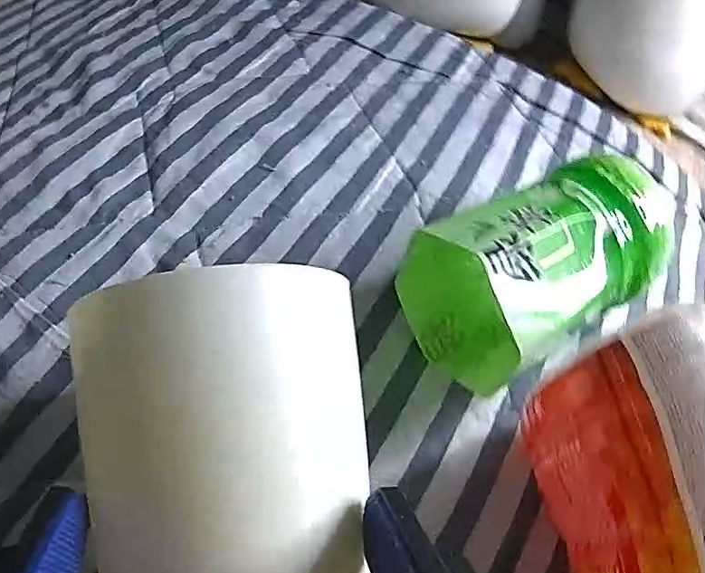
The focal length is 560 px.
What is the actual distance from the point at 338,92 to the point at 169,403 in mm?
256

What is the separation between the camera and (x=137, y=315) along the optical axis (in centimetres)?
10.7

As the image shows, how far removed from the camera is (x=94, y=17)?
1.154ft

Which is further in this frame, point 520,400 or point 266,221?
point 266,221

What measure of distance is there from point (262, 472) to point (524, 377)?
145 mm

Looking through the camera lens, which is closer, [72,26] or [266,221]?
[266,221]

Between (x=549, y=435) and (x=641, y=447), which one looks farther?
(x=549, y=435)

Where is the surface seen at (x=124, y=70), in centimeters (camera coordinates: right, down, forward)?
(-13.3, -13.8, 30.7)

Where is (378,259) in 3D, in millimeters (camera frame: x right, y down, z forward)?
(12, -12, 244)

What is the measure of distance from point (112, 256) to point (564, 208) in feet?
0.600

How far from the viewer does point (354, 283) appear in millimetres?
234

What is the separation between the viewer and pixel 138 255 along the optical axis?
0.226m

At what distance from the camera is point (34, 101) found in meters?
0.284

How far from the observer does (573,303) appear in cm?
18.4

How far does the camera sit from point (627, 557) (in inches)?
5.08

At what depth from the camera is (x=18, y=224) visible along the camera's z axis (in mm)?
225

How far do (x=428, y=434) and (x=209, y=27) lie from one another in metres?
0.301

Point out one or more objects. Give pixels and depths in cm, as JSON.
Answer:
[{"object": "striped bed", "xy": [39, 160], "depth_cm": 25.1}, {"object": "plain white cylindrical cup", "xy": [220, 477], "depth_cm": 10.2}]
